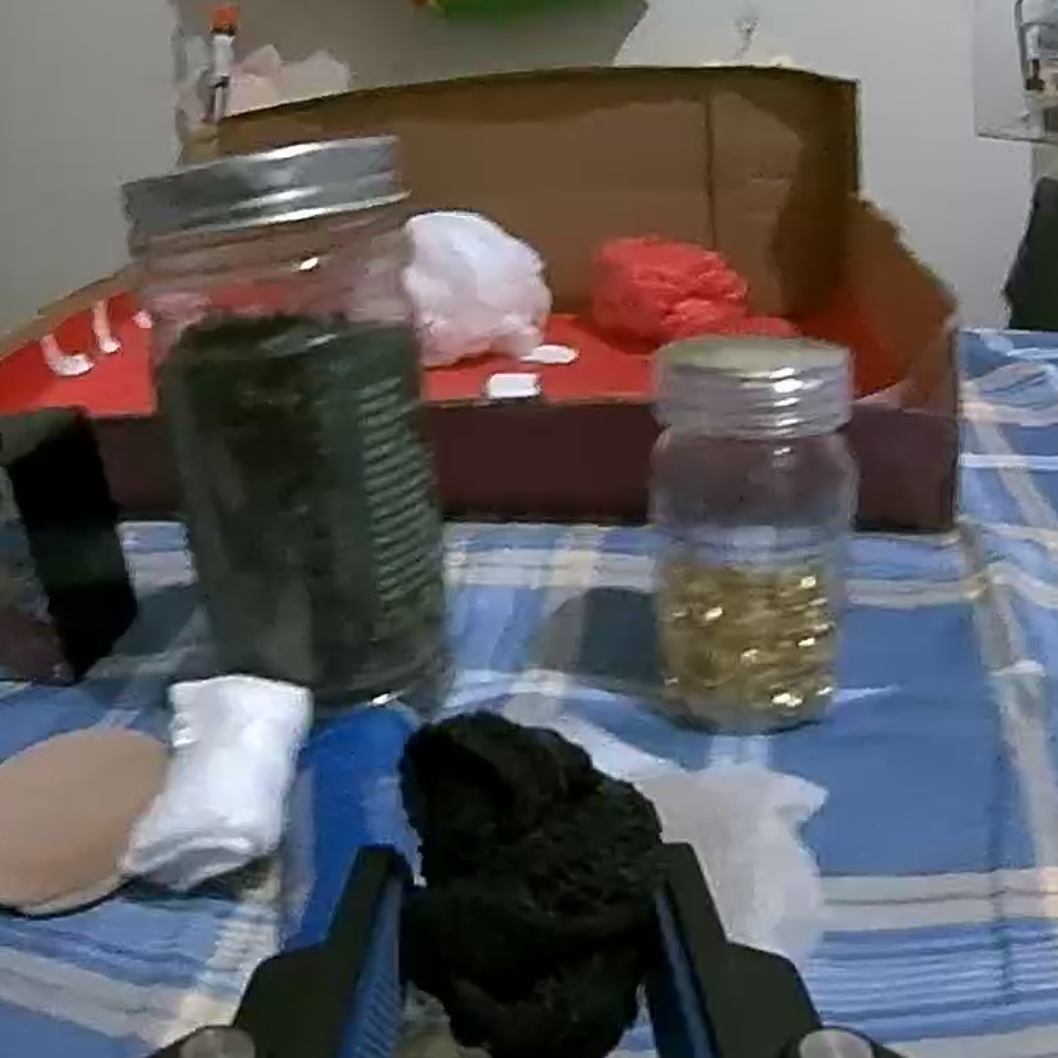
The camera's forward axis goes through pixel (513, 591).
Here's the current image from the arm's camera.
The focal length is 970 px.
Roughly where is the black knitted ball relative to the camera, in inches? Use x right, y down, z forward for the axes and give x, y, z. 0.1, 1.1, 3.9
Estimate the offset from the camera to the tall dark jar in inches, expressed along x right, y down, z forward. -1.6, -1.2, 7.0
